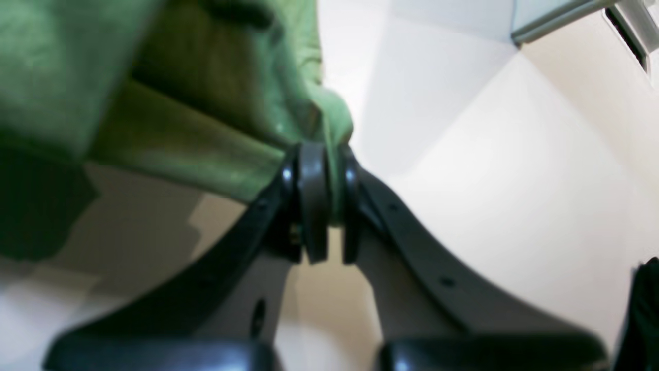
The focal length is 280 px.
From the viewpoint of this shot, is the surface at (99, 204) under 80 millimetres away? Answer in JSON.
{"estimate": false}
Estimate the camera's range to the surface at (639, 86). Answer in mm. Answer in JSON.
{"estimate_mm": 491}
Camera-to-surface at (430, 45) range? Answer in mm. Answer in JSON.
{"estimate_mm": 285}
